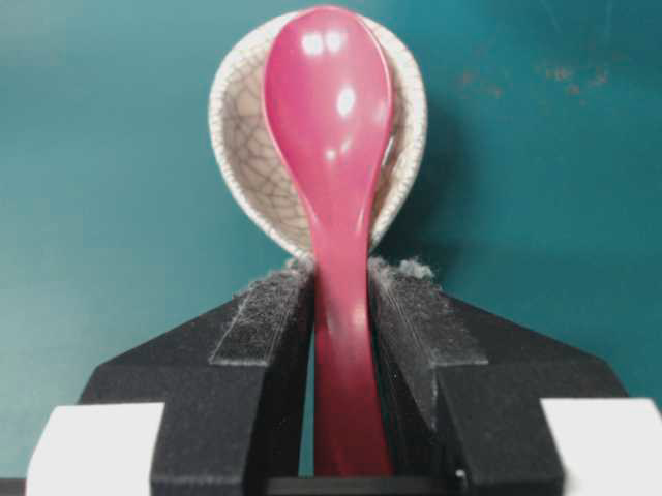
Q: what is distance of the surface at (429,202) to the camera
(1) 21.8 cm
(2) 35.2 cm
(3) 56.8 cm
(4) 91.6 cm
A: (1)
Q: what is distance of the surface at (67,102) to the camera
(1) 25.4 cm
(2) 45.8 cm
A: (1)
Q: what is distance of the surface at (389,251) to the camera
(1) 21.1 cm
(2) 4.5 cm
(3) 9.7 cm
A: (1)
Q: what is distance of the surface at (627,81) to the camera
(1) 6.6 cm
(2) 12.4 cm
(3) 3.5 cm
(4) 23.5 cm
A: (4)
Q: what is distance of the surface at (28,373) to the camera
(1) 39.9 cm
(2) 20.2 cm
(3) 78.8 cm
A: (2)
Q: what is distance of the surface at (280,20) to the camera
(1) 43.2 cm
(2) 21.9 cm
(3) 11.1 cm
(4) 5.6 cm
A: (2)
